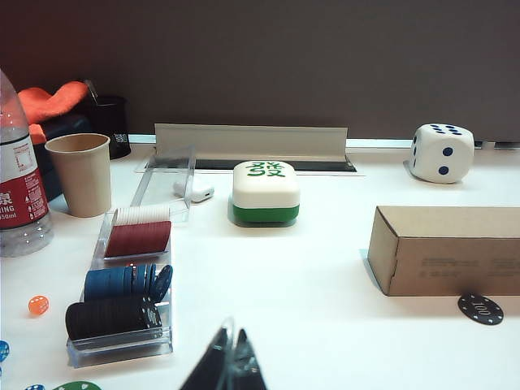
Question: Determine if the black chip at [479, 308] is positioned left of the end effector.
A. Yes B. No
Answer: B

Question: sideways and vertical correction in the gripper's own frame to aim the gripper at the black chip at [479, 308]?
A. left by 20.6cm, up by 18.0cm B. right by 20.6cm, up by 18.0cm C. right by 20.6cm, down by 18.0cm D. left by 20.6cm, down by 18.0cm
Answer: C

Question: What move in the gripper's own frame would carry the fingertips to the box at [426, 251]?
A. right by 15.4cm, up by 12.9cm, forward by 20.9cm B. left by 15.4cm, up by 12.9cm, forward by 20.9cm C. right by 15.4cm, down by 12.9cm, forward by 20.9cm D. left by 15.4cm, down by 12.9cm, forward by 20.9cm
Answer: C

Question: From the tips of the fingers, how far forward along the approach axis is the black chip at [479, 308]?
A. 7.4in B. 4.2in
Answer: A

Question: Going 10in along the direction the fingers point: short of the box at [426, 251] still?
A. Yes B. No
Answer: B

